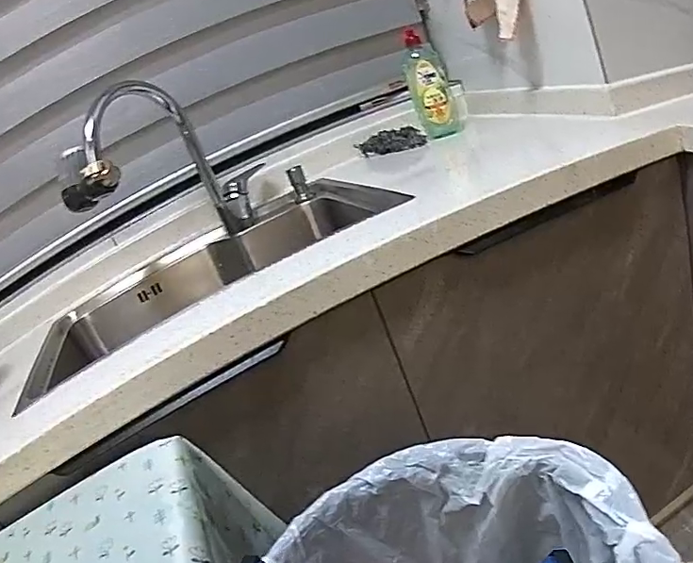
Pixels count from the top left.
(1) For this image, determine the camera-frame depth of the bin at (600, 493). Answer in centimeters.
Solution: 27.4
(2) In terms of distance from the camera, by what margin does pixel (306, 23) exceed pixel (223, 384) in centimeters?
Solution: 55.2
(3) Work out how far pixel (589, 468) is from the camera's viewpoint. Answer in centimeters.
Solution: 29.3
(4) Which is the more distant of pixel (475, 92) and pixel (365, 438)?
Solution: pixel (475, 92)
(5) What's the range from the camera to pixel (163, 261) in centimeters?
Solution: 105.1
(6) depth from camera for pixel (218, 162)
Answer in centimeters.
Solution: 116.1
